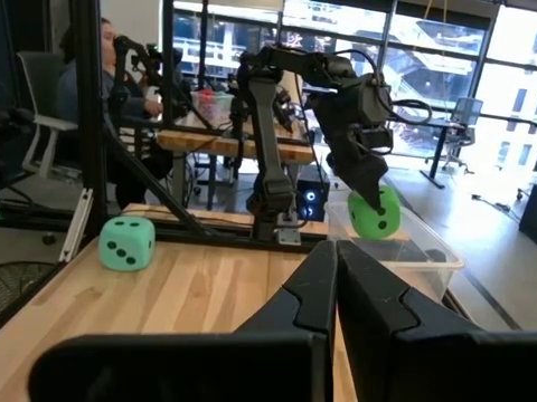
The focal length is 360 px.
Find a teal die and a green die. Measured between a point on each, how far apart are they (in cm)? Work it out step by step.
Teal die: pixel (126, 240), depth ≈ 65.5 cm
Green die: pixel (375, 225), depth ≈ 65.7 cm
Offset in the image plane ≈ 45.1 cm
Depth offset = 65.7 - 65.5 = 0.2 cm
Straight-line distance = sqrt(offset in the image plane^2 + depth offset^2) = sqrt(45.1^2 + 0.2^2) = 45.1 cm
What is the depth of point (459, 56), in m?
4.77
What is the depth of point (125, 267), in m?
0.67
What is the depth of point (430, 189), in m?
4.33
